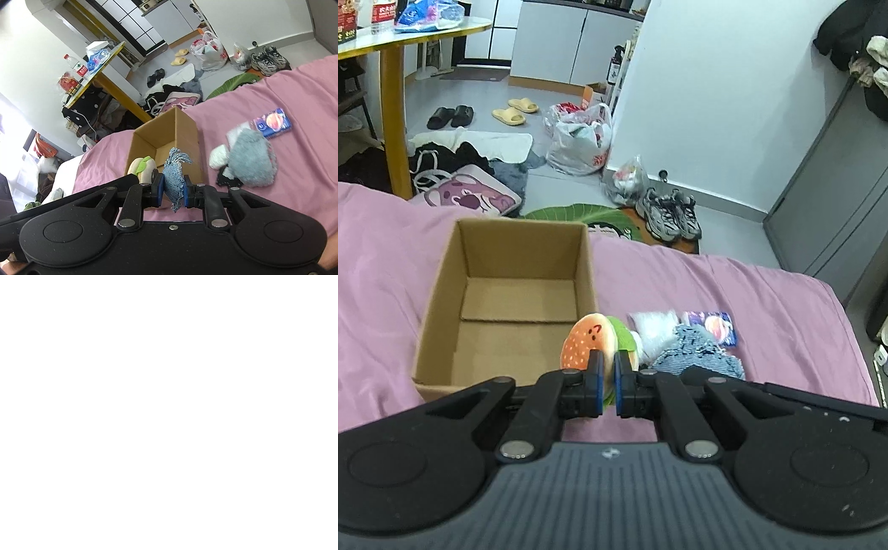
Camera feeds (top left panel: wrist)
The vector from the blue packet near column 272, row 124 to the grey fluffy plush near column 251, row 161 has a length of 0.110m.
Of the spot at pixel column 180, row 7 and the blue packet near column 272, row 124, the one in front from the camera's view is the blue packet near column 272, row 124.
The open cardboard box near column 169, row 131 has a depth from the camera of 0.406m.
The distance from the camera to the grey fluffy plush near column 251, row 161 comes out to 0.213m.
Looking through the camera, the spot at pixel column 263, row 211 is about 0.058m away.
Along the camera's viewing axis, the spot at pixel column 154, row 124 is 0.390m out.
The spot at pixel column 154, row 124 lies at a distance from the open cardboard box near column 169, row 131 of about 0.044m.
